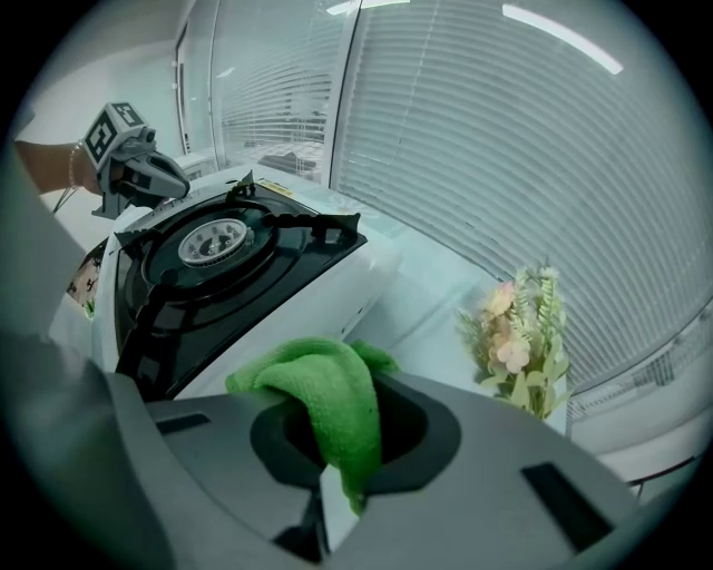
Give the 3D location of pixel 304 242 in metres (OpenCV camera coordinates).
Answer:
(-0.047, -0.038, 0.140)

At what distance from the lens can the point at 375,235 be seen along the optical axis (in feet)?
0.56

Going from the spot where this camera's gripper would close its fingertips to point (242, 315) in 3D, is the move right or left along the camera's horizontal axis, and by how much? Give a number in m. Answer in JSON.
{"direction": "left", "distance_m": 0.064}

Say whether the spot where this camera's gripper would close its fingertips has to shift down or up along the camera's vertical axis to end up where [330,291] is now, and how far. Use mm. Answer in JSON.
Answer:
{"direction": "up", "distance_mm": 49}

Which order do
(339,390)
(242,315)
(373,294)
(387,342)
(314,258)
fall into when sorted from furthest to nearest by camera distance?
(387,342)
(373,294)
(314,258)
(242,315)
(339,390)

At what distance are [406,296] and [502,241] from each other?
25.8 cm

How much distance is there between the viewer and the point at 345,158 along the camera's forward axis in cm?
39.2

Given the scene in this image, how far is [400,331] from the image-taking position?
0.652 feet

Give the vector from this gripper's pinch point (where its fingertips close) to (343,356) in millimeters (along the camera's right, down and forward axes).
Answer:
(-1, -15, -20)

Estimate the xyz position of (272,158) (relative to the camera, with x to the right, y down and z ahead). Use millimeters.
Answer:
(-348, -510, 541)

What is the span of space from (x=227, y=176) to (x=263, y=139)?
230 millimetres

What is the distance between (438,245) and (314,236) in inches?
11.62

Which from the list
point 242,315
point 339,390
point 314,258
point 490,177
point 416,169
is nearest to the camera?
point 339,390

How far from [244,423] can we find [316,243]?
0.13 metres

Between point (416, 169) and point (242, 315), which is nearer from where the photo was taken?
point (242, 315)

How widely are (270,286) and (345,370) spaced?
0.07 meters

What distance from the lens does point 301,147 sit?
1.420ft

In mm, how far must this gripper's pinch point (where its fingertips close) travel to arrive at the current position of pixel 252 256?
103

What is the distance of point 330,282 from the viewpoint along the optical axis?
12.3 cm

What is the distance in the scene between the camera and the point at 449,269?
297 mm

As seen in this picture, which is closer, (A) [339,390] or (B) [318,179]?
(A) [339,390]

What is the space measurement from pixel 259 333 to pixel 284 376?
0.108 ft

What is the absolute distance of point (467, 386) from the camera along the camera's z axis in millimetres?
163

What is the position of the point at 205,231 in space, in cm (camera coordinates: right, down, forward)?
(-15.5, -5.5, 13.2)

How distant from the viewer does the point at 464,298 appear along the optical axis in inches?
10.04

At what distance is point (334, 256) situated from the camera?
0.448ft

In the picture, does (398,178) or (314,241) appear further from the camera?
(398,178)
